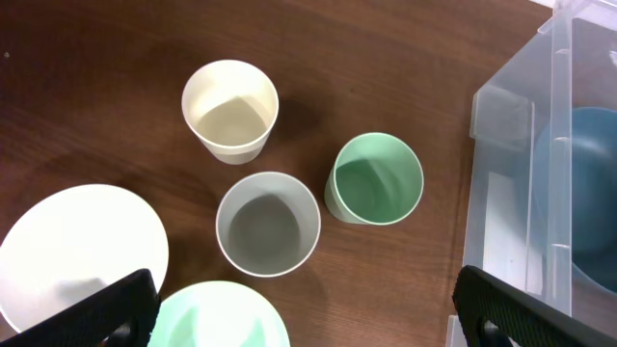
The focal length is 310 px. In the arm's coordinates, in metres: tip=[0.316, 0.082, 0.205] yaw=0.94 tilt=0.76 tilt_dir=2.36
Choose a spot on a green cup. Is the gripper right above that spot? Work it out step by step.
Green cup: pixel (376, 181)
Where the gripper would land: (279, 275)
Offset right in the picture ≈ 0.101 m
Offset up in the picture ≈ 0.092 m
Picture right, in the arm's axes = (cos(yaw), sin(yaw)) = (cos(0.94), sin(0.94)) = (0.590, 0.808)
Picture up, in the arm's axes = (-sin(yaw), cos(yaw)) = (-0.808, 0.590)
Move = offset right × picture right + offset up × picture up = 0.101 × (0.590, 0.808) + 0.092 × (-0.808, 0.590) = (-0.015, 0.136) m
Target = tip + move = (0.316, 0.082) + (-0.015, 0.136) = (0.301, 0.218) m
Distance to move = √((-0.015)² + 0.136²) = 0.137 m
Lined up (within 0.02 m)? 0.137 ≥ 0.02, so no
